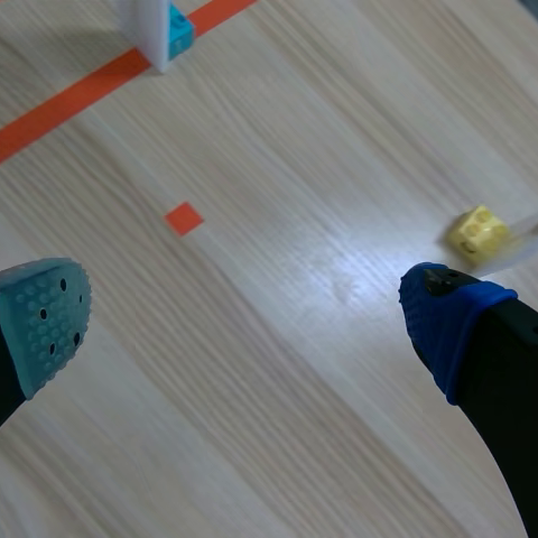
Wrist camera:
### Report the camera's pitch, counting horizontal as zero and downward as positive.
73 deg.

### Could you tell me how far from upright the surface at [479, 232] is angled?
82 deg.

